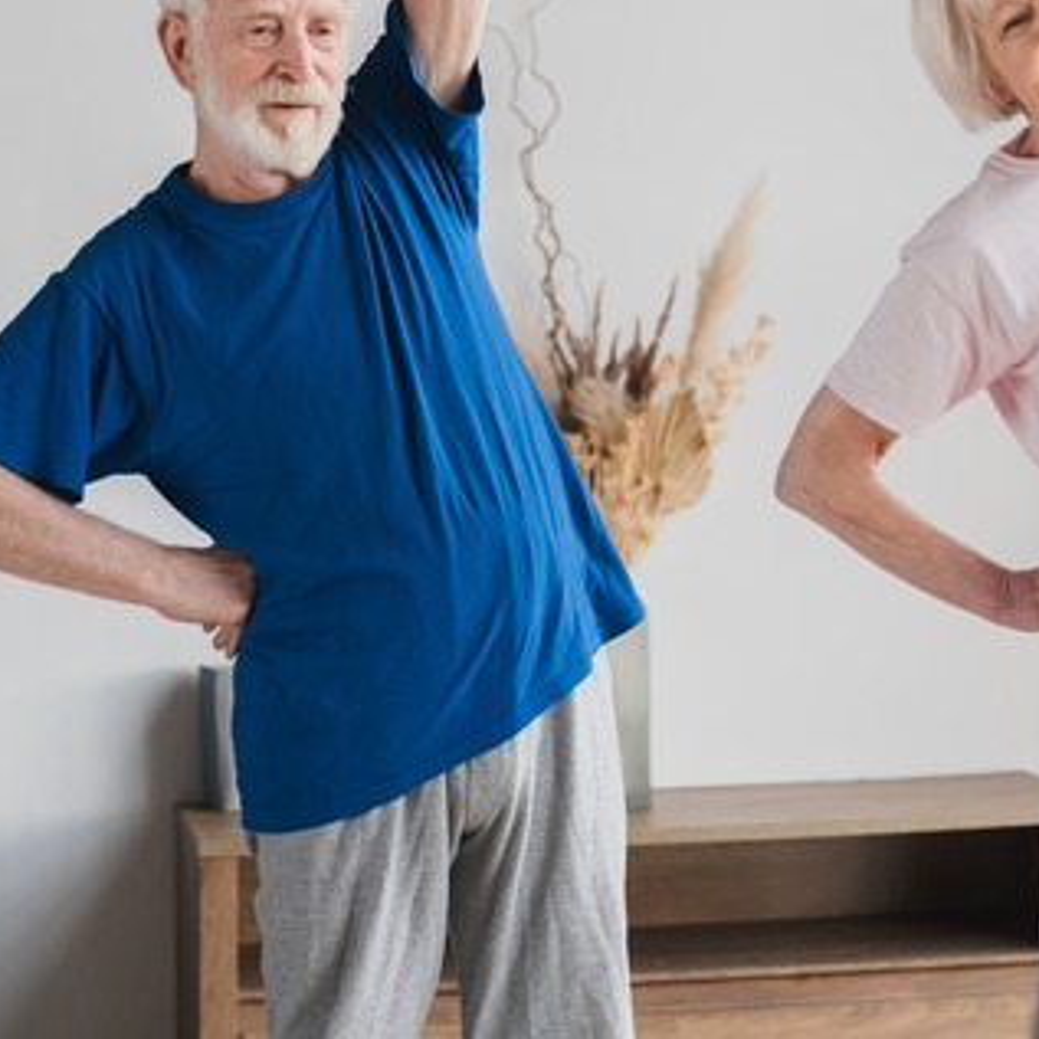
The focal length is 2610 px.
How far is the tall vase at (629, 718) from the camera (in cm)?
374.8
